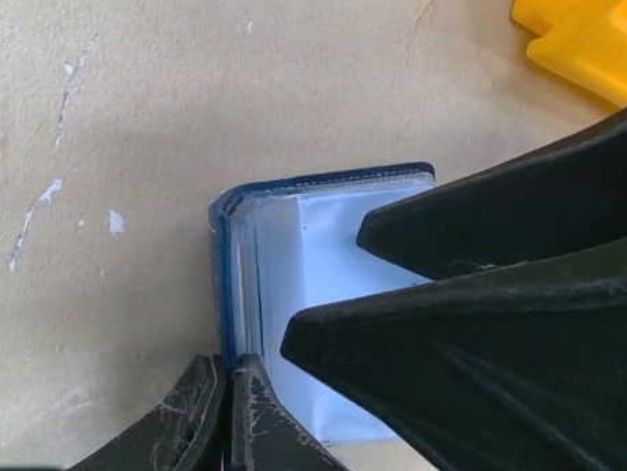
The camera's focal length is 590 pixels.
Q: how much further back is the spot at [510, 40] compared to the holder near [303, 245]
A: 6.7cm.
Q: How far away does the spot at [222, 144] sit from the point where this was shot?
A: 20.1cm.
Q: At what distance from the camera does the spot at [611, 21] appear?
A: 23.9cm.
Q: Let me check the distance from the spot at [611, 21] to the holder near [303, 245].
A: 14.8cm.
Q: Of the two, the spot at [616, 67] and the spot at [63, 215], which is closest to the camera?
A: The spot at [63, 215].
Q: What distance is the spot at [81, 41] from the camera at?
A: 17.3cm.
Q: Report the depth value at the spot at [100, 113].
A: 17.8cm.
